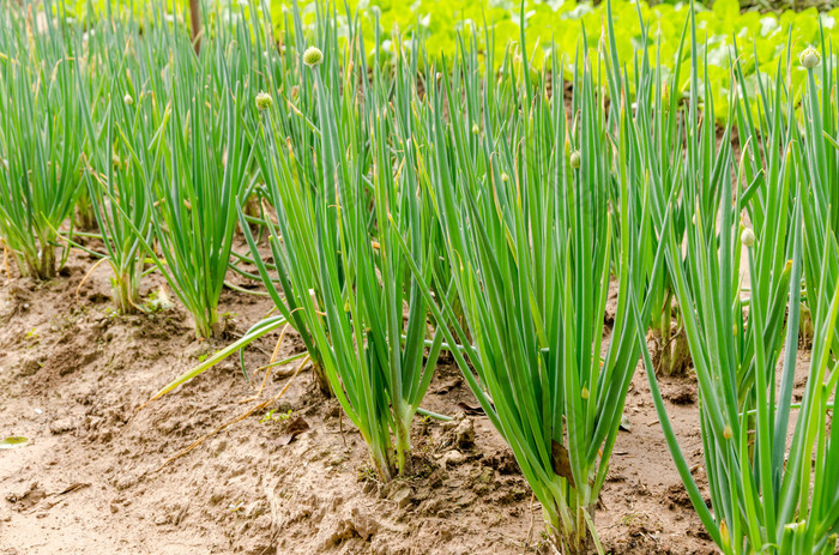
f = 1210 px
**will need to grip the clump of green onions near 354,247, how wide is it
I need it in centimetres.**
16.5 cm

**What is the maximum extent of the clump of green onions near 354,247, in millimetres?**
440 mm

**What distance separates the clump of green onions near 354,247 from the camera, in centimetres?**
113.3 cm

